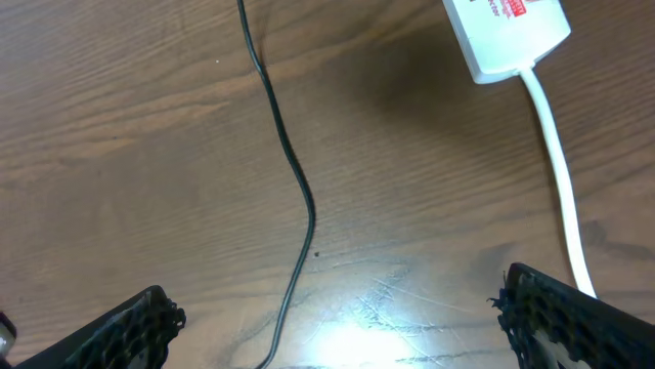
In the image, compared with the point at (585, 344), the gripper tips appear higher.
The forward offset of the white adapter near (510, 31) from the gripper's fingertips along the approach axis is 17.6 centimetres.
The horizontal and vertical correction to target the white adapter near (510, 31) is 12.5 centimetres to the right and 7.2 centimetres up.
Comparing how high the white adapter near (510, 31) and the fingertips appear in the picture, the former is higher.
